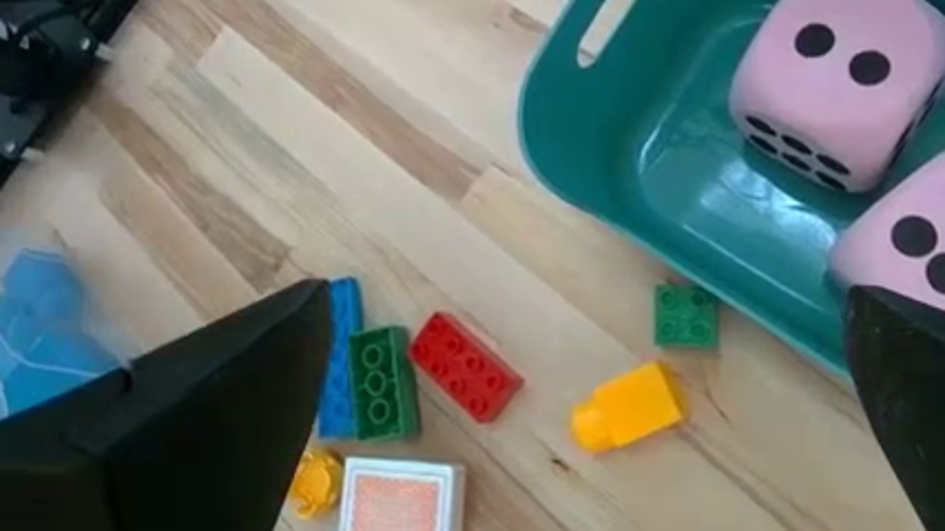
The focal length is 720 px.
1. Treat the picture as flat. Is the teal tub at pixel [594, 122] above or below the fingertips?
In the picture, the teal tub at pixel [594, 122] is above the fingertips.
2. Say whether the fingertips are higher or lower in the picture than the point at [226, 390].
In the picture, the fingertips appear higher than the point at [226, 390].
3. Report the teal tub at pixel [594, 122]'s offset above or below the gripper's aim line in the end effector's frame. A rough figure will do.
It's 0.05 m down in the gripper's frame.
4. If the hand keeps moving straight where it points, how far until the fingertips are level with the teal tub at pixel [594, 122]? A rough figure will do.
0.28 m more.
